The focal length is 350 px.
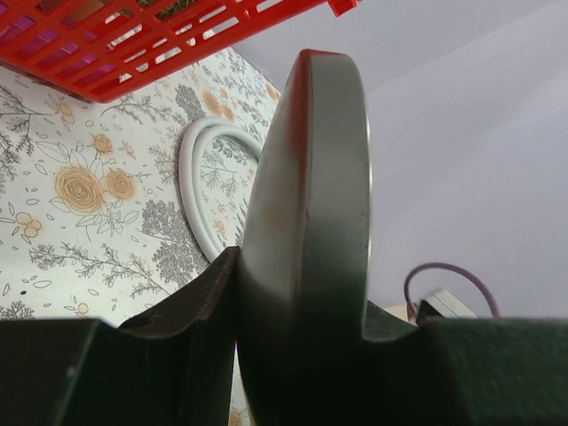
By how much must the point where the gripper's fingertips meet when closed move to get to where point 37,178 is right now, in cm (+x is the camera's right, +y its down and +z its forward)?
(-16.9, -4.5, 9.6)

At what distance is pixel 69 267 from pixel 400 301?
0.79 meters

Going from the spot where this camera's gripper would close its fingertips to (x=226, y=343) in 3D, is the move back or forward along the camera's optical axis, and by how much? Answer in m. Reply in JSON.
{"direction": "back", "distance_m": 0.047}

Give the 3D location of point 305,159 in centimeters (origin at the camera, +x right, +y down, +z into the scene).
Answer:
(0.6, -1.2, 7.3)

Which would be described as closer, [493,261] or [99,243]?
[99,243]

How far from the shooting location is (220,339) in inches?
3.58

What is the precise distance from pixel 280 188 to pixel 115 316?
0.763ft

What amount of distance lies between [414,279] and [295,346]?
0.87m

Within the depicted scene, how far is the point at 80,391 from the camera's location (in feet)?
0.11

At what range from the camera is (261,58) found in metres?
0.76

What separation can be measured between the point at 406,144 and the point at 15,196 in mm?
870

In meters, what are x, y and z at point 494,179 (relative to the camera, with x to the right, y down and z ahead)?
(0.507, -0.085, 0.803)

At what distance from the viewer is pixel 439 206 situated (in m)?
0.85

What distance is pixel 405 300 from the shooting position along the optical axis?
86.3 centimetres

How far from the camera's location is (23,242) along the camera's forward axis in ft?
0.73

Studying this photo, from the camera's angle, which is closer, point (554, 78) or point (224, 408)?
point (224, 408)

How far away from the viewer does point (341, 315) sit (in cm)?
6.7

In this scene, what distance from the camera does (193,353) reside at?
6.2 cm

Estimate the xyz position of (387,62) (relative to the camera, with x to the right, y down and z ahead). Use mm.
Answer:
(280, -390, 877)

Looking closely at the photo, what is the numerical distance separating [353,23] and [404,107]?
29.0cm

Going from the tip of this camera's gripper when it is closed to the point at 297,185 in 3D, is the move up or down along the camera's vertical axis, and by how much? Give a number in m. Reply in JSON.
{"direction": "up", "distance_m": 0.024}

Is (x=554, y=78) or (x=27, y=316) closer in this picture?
(x=27, y=316)

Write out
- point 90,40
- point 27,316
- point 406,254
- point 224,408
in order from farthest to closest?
point 406,254
point 90,40
point 27,316
point 224,408

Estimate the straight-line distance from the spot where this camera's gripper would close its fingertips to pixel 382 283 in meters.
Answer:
0.81

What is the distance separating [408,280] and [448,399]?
2.932 feet

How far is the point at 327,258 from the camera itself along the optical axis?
6.7 cm

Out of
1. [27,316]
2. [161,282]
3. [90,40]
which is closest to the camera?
[27,316]
